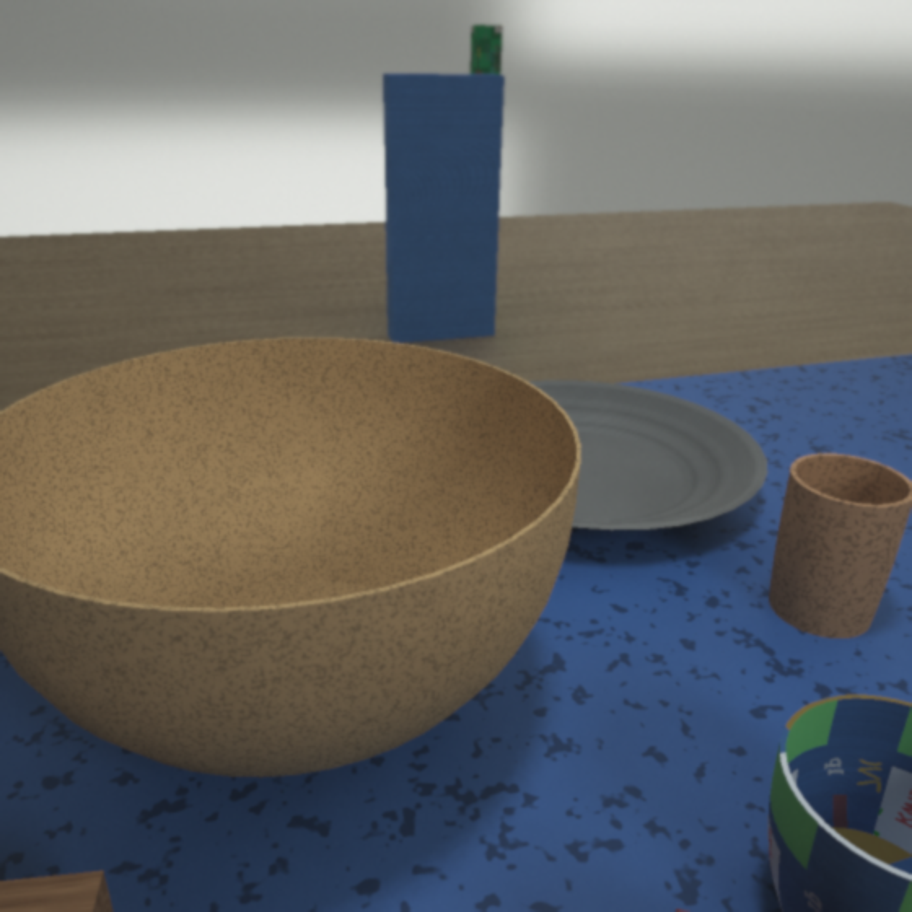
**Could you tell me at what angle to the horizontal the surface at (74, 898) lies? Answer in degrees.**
0°

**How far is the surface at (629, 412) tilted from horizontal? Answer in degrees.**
26°

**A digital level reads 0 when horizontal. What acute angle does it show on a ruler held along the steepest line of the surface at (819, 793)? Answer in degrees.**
77°

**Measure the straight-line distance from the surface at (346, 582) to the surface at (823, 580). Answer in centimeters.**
19.0 centimeters

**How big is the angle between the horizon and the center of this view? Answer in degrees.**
26°

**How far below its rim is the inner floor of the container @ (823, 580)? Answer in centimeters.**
5.9 centimeters

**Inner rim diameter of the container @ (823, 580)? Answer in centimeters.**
4.1 centimeters

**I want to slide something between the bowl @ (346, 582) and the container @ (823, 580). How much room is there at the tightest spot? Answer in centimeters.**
10.1 centimeters

